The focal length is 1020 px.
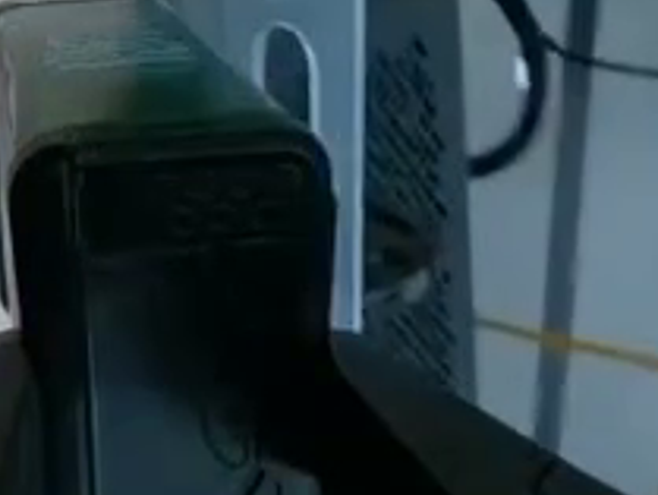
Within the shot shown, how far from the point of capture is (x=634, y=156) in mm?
1851

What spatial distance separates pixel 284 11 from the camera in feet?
0.682

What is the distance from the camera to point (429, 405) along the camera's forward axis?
0.093m

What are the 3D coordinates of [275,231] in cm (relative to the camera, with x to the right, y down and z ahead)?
(-0.5, -0.1, 9.7)

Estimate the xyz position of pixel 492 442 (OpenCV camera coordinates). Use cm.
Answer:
(1.2, 1.5, 8.5)

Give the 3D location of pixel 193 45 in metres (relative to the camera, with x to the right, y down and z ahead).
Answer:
(-0.016, -0.024, 0.123)

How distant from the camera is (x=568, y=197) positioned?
1789 millimetres

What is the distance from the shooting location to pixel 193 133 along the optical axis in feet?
0.304

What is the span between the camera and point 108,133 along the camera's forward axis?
0.300 feet

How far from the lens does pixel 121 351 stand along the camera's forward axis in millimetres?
95

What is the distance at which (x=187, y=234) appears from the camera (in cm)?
9.4

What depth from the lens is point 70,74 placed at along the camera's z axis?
109 mm

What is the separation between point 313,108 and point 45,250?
0.425ft

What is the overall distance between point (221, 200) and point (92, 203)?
0.012 metres
